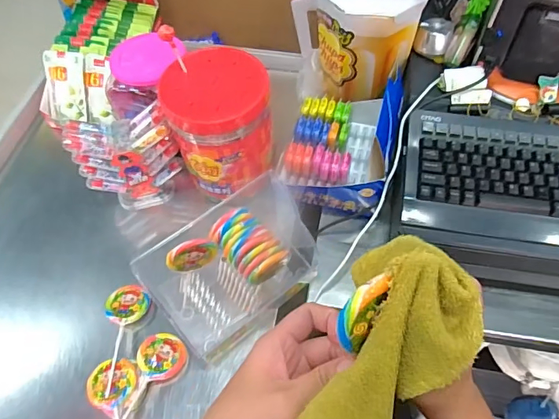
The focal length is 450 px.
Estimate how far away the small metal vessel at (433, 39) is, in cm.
74.7
